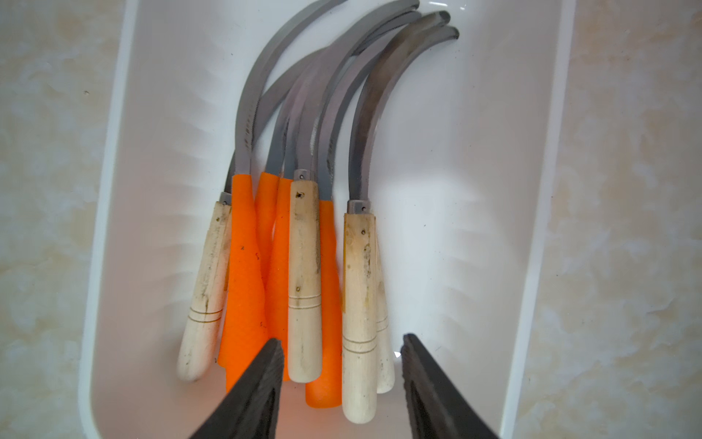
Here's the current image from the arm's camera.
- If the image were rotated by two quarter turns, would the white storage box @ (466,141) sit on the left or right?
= left
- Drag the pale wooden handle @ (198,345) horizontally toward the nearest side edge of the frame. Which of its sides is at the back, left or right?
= right
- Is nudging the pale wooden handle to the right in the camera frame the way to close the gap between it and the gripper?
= yes
